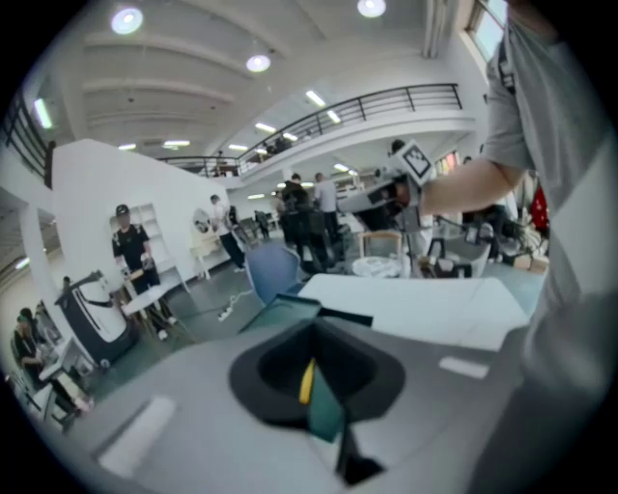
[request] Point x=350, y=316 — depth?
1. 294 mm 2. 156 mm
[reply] 1. 294 mm
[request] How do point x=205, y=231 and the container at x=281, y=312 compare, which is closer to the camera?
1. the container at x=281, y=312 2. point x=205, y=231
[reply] 1. the container at x=281, y=312
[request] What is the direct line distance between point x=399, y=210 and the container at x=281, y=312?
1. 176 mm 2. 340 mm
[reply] 2. 340 mm
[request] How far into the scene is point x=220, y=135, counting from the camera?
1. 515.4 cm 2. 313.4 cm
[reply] 1. 515.4 cm
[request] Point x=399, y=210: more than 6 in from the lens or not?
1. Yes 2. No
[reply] 1. Yes
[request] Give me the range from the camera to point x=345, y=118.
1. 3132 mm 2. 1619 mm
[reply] 1. 3132 mm
